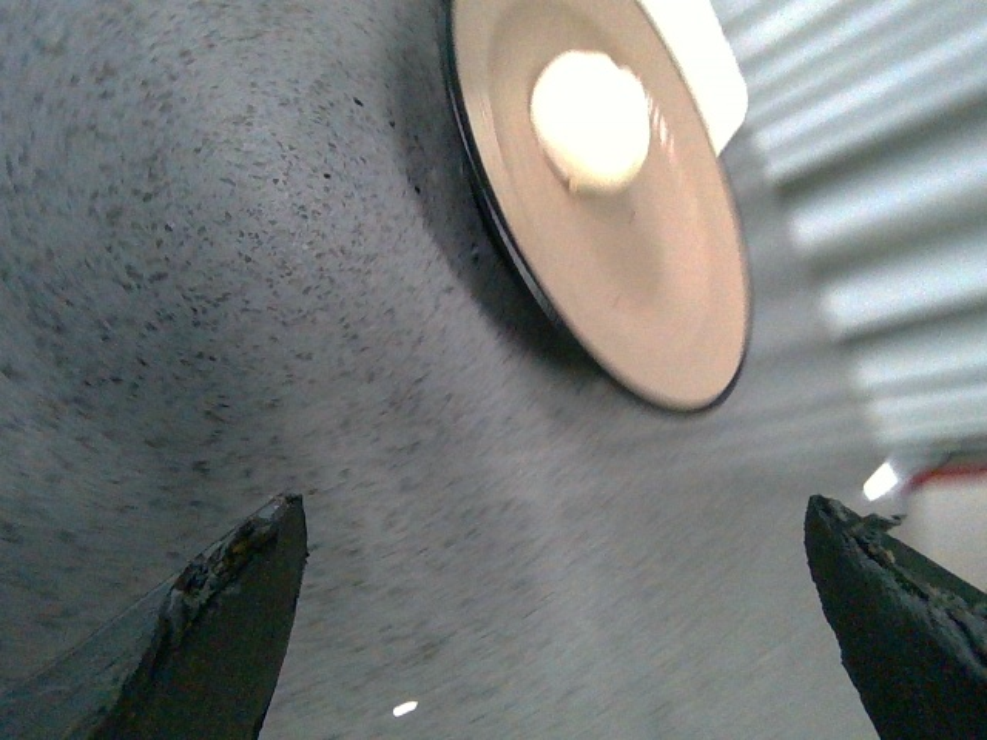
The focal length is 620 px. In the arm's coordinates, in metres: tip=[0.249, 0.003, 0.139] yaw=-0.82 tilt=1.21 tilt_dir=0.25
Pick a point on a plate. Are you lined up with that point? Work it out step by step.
Plate: pixel (656, 295)
Where the gripper would land if it went straight down: (231, 560)
Offset right in the image: about 0.181 m
Offset up in the image: about 0.153 m
Image right, in the arm's axes = (cos(yaw), sin(yaw)) = (cos(-0.82), sin(-0.82)) = (0.682, -0.731)
Image up, in the arm's axes = (-sin(yaw), cos(yaw)) = (0.731, 0.682)
Move = offset right * image right + offset up * image up = 0.181 * (0.682, -0.731) + 0.153 * (0.731, 0.682) = (0.235, -0.028) m
Target = tip + move = (0.249, 0.003) + (0.235, -0.028) = (0.484, -0.025) m
Distance to move = sqrt(0.235^2 + (-0.028)^2) = 0.237 m
Lined up (within 0.02 m)? 0.237 >= 0.02, so no
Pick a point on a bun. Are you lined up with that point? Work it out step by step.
Bun: pixel (589, 122)
Where the gripper would land if it went straight down: (231, 560)
Offset right in the image: about 0.081 m
Offset up in the image: about 0.178 m
Image right, in the arm's axes = (cos(yaw), sin(yaw)) = (cos(-0.82), sin(-0.82)) = (0.682, -0.731)
Image up, in the arm's axes = (-sin(yaw), cos(yaw)) = (0.731, 0.682)
Move = offset right * image right + offset up * image up = 0.081 * (0.682, -0.731) + 0.178 * (0.731, 0.682) = (0.185, 0.062) m
Target = tip + move = (0.249, 0.003) + (0.185, 0.062) = (0.434, 0.065) m
Distance to move = sqrt(0.185^2 + 0.062^2) = 0.195 m
Lined up (within 0.02 m)? 0.195 >= 0.02, so no
